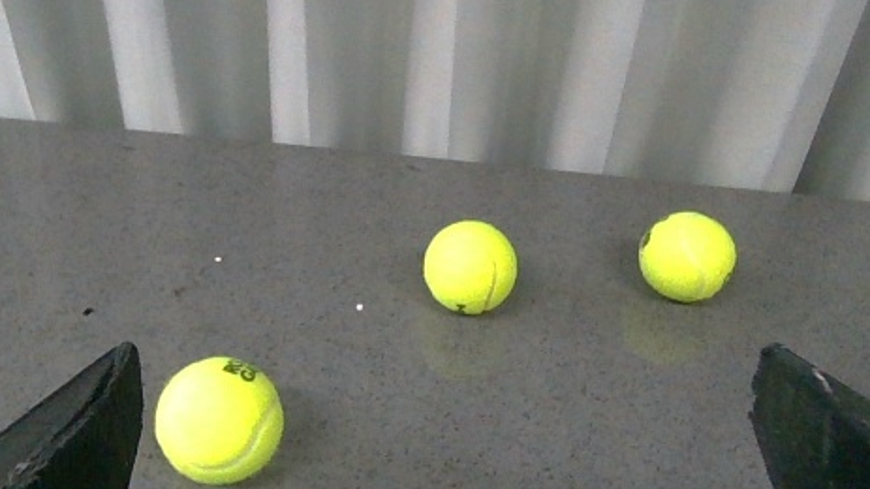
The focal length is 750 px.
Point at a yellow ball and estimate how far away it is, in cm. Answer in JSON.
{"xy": [217, 407], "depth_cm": 37.5}
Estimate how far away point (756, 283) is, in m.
0.601
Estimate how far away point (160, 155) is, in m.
0.726
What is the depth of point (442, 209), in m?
0.671
